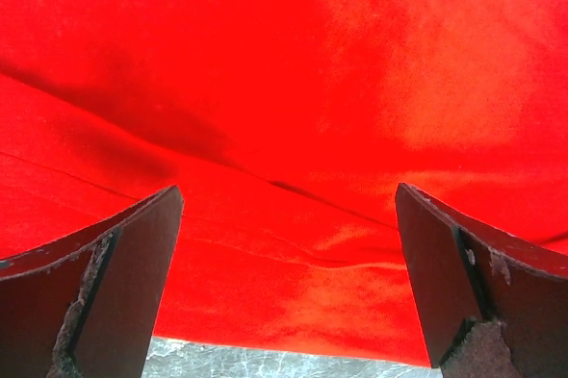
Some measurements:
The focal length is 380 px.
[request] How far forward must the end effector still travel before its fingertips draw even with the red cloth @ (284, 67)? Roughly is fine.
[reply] around 7 centimeters
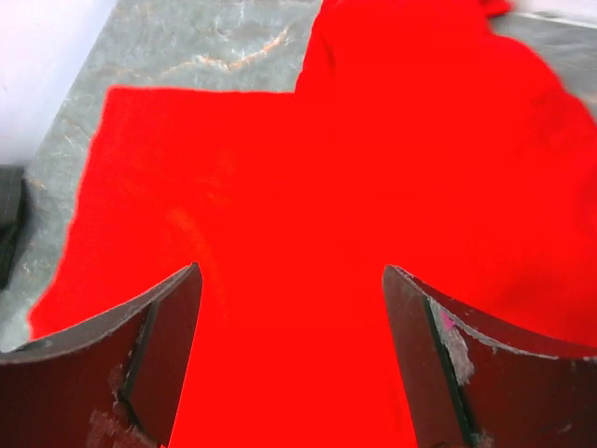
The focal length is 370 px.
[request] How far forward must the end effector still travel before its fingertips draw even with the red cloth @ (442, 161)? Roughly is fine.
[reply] around 12 centimeters
